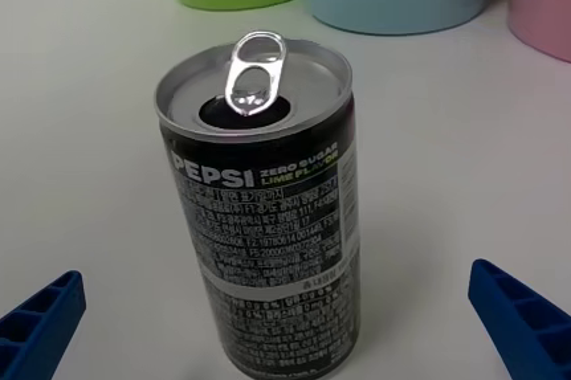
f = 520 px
Q: 2 centimeters: is the aluminum can wider than that?
[A] No
[B] Yes
A: B
